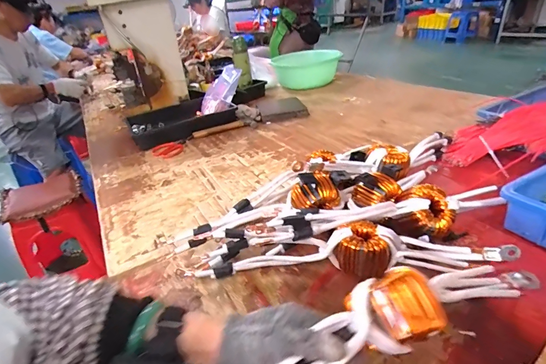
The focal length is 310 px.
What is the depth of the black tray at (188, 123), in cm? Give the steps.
Opposite edges: (131, 136), (234, 108)
True span ≈ 39.4 cm
Apparent span = √((234 - 131)² + (136 - 108)²) = 107 px
Depth = focal length × true span / apparent span = 310 × 39.4 / 107 = 114.1 cm
